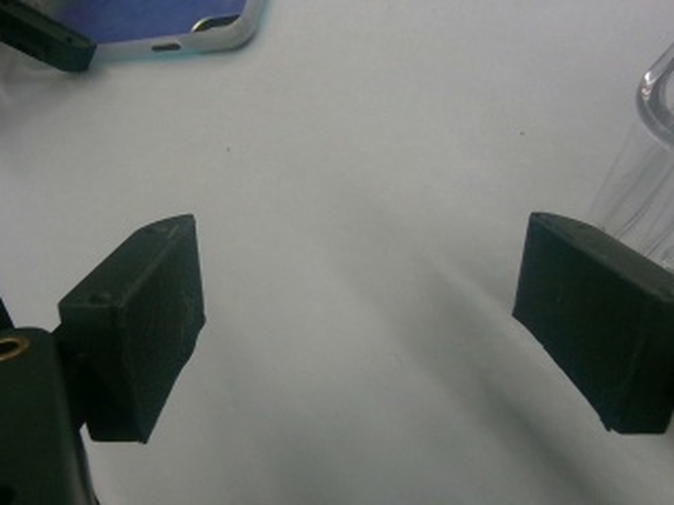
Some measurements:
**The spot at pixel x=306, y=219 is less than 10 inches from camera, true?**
yes

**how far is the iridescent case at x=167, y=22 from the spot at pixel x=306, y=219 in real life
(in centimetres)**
Just about 14.1 centimetres.

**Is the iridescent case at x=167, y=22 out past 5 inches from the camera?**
yes

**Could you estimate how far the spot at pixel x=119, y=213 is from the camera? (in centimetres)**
Its depth is about 19.1 centimetres.

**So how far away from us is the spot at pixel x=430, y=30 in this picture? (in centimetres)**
Somewhere near 18.4 centimetres.

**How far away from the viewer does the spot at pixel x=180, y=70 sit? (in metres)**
0.214 metres, roughly.

